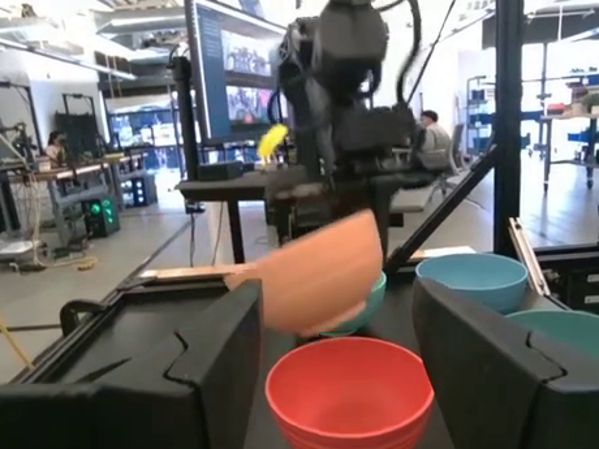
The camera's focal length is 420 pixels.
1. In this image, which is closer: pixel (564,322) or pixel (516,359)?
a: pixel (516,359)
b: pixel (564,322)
a
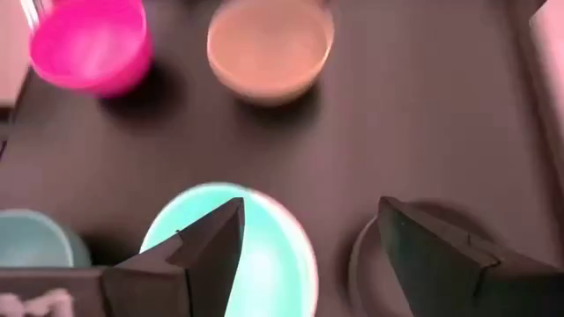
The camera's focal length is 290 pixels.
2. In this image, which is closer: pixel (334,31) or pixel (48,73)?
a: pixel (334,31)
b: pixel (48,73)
b
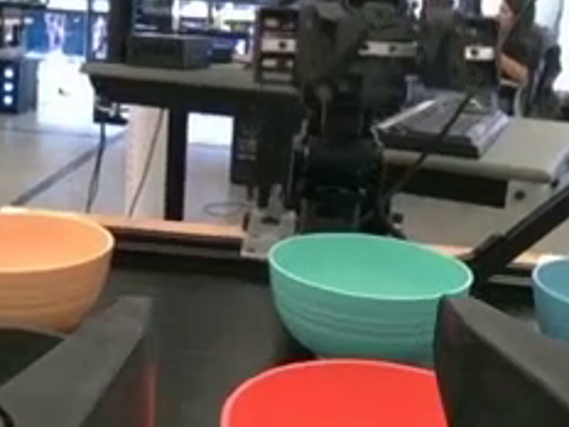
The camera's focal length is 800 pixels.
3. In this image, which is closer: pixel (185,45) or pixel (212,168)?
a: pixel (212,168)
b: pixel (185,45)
b
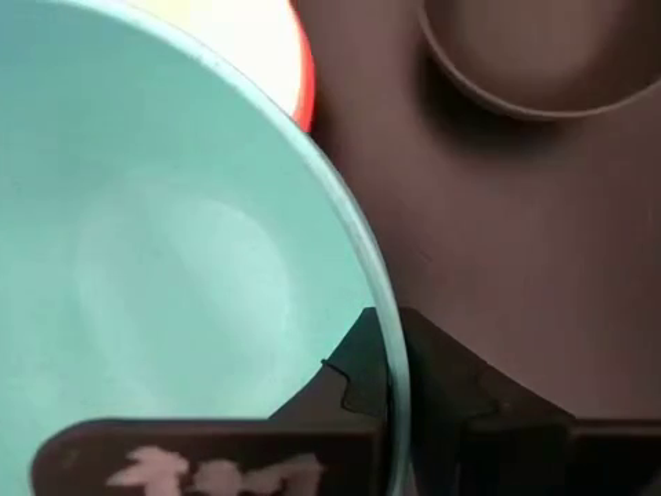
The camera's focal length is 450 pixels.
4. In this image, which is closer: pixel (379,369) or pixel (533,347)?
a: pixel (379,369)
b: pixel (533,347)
a
